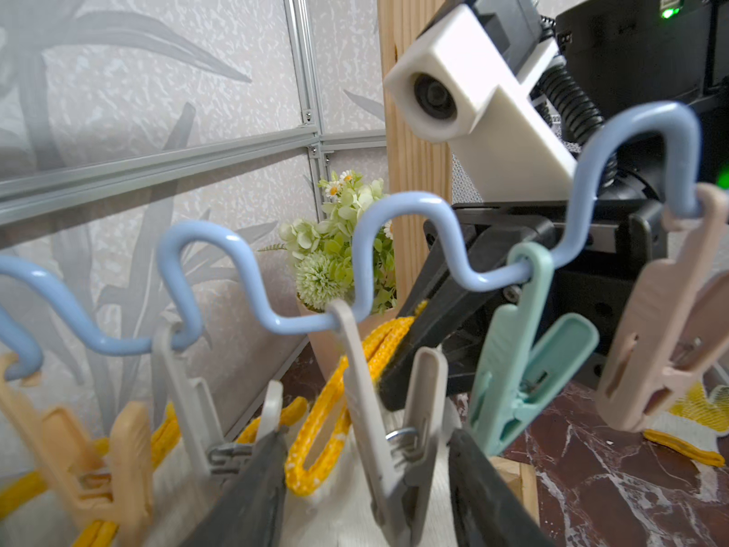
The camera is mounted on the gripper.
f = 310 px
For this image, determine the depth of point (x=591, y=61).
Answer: 14.3 centimetres
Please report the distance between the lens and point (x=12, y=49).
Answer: 26.5 centimetres
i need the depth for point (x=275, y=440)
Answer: 8.9 centimetres
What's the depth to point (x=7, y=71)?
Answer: 26.4 centimetres
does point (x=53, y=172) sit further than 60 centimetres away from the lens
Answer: no
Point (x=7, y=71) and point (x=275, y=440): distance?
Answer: 38.9 centimetres
